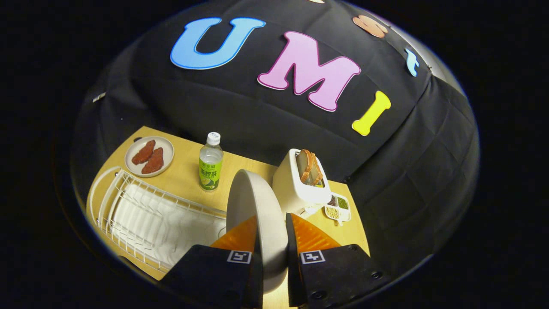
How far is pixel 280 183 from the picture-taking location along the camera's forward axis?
1.318 ft

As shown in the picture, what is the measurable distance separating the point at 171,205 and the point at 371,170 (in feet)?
3.487

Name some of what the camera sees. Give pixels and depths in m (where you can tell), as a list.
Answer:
- white plate (253,201)
- wooden table (184,171): 0.368 m
- green-labelled bottle (210,162): 0.286 m
- white wire dish rack (146,214)

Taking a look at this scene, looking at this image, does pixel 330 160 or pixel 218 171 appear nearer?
pixel 218 171

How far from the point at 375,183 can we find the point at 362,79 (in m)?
0.742

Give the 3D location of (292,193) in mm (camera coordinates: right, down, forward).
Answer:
(33, 89, 320)

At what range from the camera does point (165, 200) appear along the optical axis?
26.3 centimetres

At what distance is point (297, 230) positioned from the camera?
10.1cm

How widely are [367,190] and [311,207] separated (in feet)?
2.399

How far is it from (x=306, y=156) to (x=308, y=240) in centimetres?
28.4

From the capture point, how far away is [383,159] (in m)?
0.742

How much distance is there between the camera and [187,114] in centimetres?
43.3

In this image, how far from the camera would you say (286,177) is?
1.219 ft

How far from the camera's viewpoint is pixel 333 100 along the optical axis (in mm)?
476

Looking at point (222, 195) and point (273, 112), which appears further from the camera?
point (273, 112)

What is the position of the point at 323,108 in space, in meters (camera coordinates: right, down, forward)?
(0.179, -0.234, 0.500)

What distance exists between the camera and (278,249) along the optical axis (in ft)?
0.255

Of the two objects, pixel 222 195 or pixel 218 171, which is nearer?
pixel 218 171
